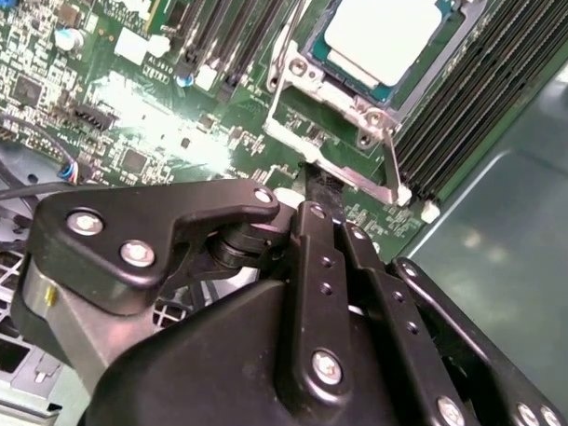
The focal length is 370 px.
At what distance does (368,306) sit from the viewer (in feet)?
0.31

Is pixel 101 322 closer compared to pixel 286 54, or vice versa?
pixel 101 322

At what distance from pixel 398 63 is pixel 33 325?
172mm

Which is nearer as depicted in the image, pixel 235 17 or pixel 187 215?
pixel 187 215

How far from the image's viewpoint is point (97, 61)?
0.18 meters

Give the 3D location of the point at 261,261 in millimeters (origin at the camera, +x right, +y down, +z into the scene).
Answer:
(-7, 15, 116)

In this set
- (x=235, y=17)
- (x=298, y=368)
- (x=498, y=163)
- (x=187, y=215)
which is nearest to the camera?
(x=298, y=368)

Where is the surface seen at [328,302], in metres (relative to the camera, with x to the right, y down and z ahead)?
(0.009, 0.019, 0.079)

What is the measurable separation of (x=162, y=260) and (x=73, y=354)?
23 mm

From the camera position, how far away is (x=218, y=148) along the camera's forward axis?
0.20 meters

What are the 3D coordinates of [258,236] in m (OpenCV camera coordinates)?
(-0.008, 0.007, 0.113)

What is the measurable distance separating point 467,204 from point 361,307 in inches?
5.31

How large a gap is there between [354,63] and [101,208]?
14.0cm

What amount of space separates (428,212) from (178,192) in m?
0.15

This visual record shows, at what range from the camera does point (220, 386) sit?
0.06m

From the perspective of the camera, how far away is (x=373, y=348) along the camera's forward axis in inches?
3.29

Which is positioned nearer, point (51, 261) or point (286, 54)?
point (51, 261)

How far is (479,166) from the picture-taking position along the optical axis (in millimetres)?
205

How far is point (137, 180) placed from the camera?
0.20 meters

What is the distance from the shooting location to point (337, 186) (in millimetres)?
163

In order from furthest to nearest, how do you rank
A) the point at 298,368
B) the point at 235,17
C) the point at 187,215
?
1. the point at 235,17
2. the point at 187,215
3. the point at 298,368

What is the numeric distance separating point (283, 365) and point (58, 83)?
18.4cm

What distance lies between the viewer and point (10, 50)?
0.17 m
